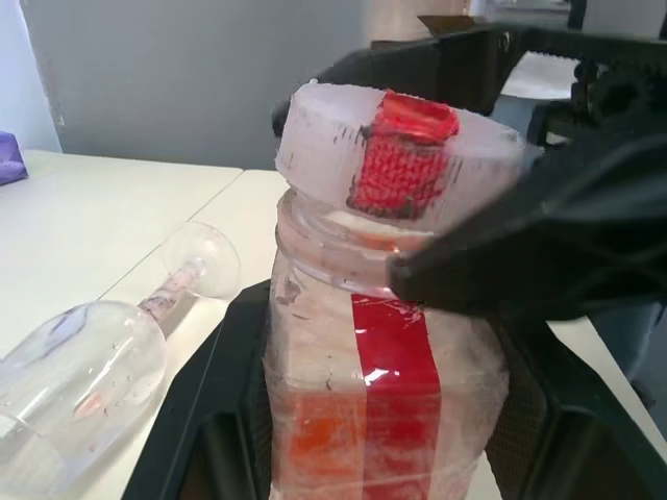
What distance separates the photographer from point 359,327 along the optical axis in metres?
0.065

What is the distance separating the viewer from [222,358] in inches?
2.50

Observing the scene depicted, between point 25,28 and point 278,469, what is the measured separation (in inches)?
35.72

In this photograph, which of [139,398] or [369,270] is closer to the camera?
[369,270]

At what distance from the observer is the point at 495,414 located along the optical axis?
6.8 cm

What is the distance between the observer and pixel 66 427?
0.209 metres

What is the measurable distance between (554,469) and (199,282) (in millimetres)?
320

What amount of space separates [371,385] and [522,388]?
24 mm

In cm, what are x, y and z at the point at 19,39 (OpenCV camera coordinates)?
(-52.8, -35.8, 68.4)

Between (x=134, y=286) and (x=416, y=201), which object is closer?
(x=416, y=201)

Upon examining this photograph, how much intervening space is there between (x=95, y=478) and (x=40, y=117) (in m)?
0.767

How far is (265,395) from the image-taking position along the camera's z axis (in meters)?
0.063

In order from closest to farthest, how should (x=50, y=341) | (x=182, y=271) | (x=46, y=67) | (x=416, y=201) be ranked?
(x=416, y=201)
(x=50, y=341)
(x=182, y=271)
(x=46, y=67)

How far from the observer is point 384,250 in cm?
6.1

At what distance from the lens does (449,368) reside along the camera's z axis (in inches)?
2.48

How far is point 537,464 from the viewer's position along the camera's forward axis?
0.060m

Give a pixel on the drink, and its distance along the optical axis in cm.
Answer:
(344, 443), 6.5 cm

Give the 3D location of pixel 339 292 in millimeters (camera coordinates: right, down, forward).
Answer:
(1, 6, 66)
